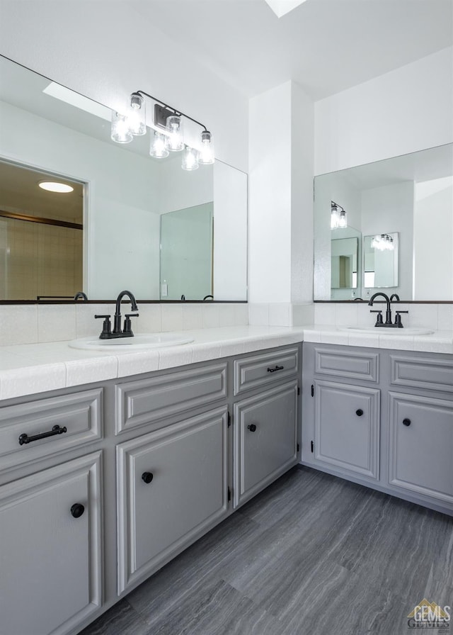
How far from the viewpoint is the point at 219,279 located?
7.66ft

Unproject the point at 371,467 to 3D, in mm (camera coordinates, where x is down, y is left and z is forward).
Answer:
(785, -763, 1819)

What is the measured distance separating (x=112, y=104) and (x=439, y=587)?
2441 millimetres

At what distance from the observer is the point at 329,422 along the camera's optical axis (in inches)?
77.5

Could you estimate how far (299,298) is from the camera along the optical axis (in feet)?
7.97

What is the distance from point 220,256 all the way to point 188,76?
42.1 inches

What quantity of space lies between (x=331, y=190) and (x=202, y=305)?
4.19ft

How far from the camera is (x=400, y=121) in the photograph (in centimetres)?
221

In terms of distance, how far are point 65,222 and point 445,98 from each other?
7.40 feet

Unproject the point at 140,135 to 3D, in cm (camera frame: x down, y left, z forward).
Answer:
(-94, 44, 179)

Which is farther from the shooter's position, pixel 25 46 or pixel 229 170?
pixel 229 170

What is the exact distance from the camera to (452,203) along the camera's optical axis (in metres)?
2.04

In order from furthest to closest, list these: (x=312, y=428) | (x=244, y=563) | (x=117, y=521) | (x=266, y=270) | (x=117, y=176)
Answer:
(x=266, y=270)
(x=312, y=428)
(x=117, y=176)
(x=244, y=563)
(x=117, y=521)

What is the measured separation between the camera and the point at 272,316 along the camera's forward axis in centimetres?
242

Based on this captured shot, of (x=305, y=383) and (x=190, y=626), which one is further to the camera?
(x=305, y=383)

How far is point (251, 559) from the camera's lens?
1403 mm

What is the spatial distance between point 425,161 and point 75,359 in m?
2.28

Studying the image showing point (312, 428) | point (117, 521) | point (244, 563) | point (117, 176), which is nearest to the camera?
point (117, 521)

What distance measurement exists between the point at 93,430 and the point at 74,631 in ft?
1.93

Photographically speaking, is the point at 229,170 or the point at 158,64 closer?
the point at 158,64

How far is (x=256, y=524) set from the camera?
1626 mm

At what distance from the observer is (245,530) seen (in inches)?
62.1

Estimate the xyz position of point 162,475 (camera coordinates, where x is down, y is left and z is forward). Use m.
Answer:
(0.56, 0.23, 1.24)
